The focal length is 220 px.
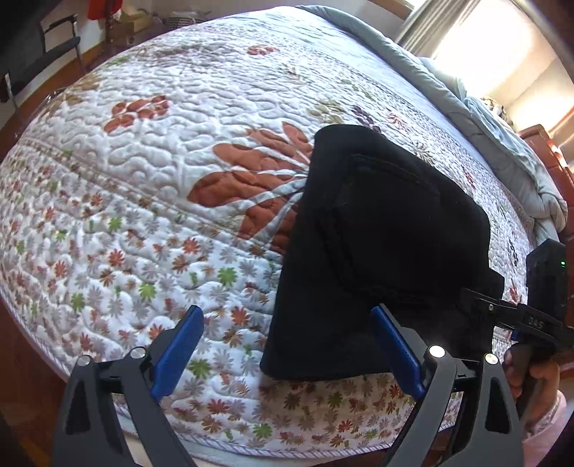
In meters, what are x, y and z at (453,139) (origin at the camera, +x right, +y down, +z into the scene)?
(0.560, -0.355, 0.524)

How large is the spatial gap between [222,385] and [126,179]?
0.567 feet

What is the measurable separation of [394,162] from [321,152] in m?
0.058

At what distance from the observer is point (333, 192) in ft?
0.463

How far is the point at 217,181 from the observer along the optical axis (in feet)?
0.546

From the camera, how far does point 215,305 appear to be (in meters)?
0.138

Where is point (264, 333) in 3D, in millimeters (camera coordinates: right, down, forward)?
(-15, 61, 143)

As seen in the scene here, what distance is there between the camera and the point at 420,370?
6.1 cm

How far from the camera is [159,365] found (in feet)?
0.200

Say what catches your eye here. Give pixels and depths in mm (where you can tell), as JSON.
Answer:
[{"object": "grey duvet", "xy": [484, 118]}, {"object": "floral quilt", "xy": [161, 172], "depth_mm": 152}]

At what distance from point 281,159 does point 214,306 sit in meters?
0.140

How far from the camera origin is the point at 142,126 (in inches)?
6.25

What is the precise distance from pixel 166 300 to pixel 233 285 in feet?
0.158

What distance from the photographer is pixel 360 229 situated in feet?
0.460

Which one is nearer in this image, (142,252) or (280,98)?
(142,252)

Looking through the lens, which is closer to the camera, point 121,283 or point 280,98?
point 121,283

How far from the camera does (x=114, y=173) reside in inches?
5.47

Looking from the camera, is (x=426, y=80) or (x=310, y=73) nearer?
(x=310, y=73)
